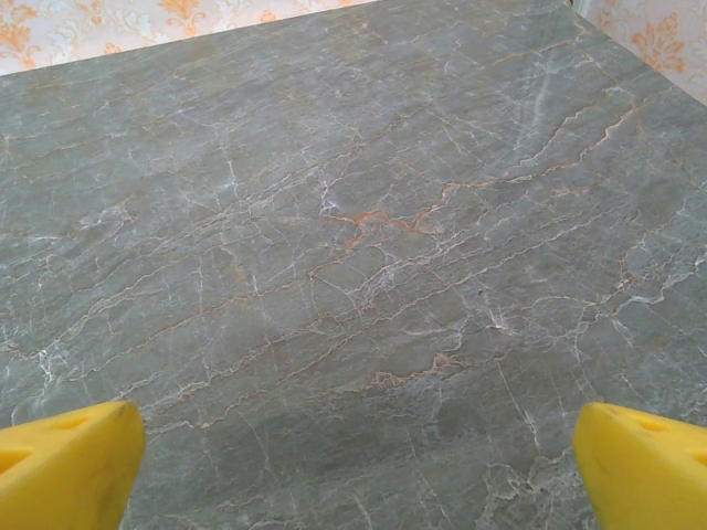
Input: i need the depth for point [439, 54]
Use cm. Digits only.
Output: 31.2
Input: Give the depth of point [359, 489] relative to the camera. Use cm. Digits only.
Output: 13.9
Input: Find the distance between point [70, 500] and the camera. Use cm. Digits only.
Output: 7.3
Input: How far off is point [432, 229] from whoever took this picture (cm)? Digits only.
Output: 20.6
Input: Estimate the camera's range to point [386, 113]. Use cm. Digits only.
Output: 27.1
